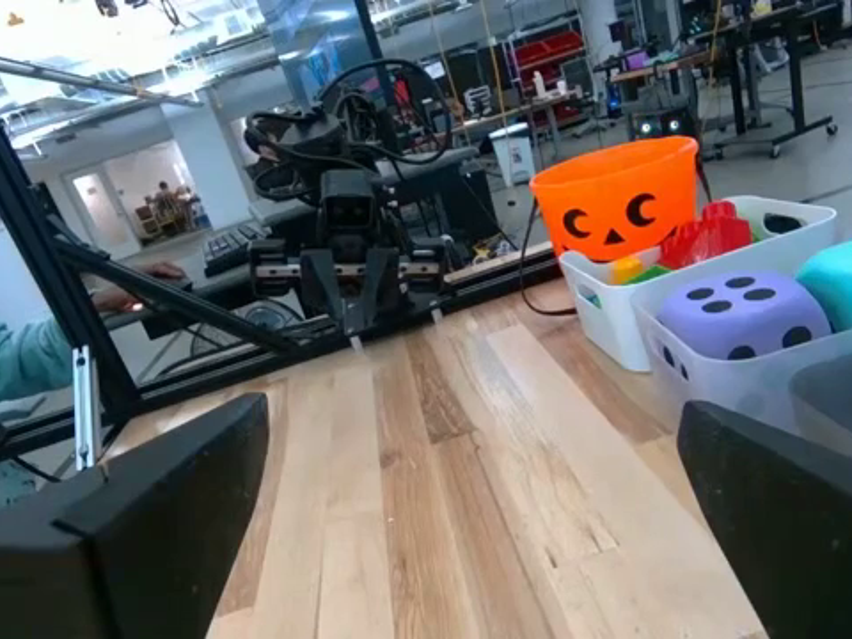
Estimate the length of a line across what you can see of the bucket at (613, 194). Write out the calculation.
Physical span ~ 15.5 cm
Edge pixels: (544, 222), (695, 179)
Span in pixels = sqrt((695 - 544)**2 + (222 - 179)**2) = 157 px
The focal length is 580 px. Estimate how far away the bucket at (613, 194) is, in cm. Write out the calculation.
Distance = focal length * physical span / span in pixels = 580 * 15.5 / 157 = 57.3 cm
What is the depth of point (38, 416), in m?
0.79
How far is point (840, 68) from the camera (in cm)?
544.2
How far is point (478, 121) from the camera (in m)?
4.44
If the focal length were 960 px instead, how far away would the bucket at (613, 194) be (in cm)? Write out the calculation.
Distance = focal length * physical span / span in pixels = 960 * 15.5 / 157 = 94.8 cm
